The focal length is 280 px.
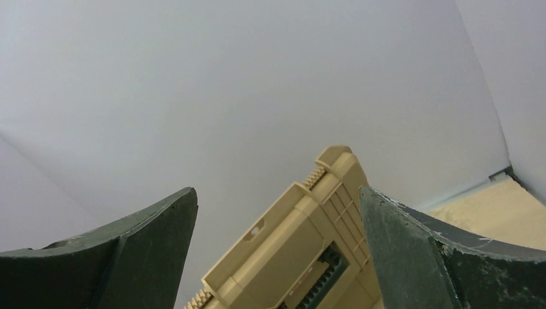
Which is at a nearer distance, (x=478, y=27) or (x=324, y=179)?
(x=324, y=179)

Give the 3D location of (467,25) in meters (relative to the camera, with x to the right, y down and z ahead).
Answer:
(0.394, -0.278, 0.576)

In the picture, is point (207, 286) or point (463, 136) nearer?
point (207, 286)

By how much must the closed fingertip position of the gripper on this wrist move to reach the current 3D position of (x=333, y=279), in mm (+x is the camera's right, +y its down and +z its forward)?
(86, 155, 270)

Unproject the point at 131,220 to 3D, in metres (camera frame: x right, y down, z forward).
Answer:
(-0.053, 0.023, 0.101)

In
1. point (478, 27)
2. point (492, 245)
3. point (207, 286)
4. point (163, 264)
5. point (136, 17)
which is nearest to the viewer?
point (492, 245)

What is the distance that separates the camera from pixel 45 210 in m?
0.835

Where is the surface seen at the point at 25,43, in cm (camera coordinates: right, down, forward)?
(-61.9, -28.1, 67.7)

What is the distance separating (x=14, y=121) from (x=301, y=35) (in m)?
0.841

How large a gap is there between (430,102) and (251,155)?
1.547ft

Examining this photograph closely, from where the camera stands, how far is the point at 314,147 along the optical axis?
751mm

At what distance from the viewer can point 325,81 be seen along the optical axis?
66.2 centimetres

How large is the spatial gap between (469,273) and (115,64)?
2.642ft

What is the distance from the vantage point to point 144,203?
0.900 meters

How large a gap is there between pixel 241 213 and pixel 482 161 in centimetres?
69.5

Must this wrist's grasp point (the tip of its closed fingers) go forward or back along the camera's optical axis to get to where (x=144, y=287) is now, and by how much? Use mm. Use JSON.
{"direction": "back", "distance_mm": 56}

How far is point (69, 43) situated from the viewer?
2.193 feet

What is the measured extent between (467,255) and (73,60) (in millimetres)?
876

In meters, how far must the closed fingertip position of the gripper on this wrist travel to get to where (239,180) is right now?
0.686

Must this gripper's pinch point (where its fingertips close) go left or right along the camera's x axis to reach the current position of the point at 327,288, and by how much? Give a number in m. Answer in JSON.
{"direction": "right", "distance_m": 0.075}

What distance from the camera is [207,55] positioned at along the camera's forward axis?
65.5 cm

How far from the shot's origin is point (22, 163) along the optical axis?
0.839m

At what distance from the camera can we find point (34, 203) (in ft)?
2.691

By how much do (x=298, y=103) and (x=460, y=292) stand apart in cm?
64.6

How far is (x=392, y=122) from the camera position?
0.700 m

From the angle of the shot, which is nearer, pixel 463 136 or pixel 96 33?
pixel 96 33

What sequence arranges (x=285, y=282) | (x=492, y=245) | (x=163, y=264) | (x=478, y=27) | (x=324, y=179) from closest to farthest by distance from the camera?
(x=492, y=245) → (x=163, y=264) → (x=285, y=282) → (x=324, y=179) → (x=478, y=27)
